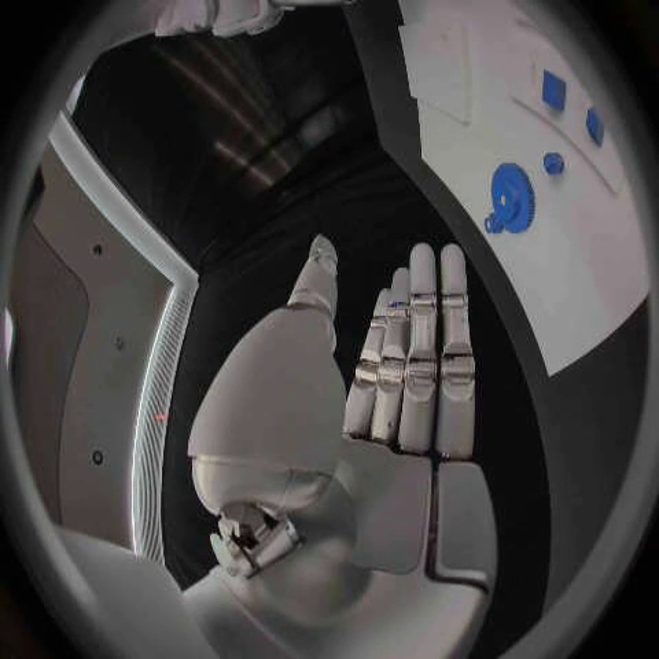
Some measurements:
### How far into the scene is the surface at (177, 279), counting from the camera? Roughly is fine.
51 inches

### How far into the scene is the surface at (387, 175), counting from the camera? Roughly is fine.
39 inches

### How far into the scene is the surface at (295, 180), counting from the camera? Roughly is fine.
44 inches

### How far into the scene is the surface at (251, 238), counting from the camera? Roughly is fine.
52 inches

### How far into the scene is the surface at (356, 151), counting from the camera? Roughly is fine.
40 inches

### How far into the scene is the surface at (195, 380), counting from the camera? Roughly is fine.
41 inches

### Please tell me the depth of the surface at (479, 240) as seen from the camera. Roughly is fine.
8 inches

